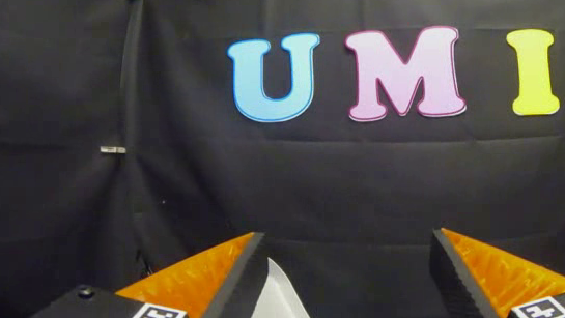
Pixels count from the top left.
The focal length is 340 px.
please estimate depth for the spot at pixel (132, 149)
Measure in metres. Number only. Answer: 1.231
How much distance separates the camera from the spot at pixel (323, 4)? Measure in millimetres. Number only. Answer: 993
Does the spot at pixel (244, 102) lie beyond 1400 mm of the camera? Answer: no
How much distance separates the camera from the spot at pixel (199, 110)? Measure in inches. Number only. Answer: 44.0
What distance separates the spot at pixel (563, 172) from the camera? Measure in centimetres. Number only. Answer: 77.0
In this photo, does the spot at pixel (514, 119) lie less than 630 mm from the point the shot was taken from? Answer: no
